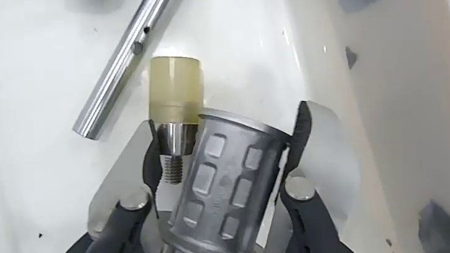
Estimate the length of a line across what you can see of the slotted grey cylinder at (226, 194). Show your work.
True span ≈ 3.1 cm
Opposite edges: (184, 182), (266, 207)
Span in the image = sqrt((266 - 184)^2 + (207 - 182)^2) = 86 px
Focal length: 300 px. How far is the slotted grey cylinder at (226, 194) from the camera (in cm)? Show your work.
Depth = focal length * true span / span in the image = 300 * 3.1 / 86 = 10.8 cm
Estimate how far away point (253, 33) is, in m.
0.16
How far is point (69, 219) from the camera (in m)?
0.16
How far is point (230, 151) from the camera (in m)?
0.11
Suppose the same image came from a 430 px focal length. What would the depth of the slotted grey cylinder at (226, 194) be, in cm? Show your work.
Depth = focal length * true span / span in the image = 430 * 3.1 / 86 = 15.5 cm
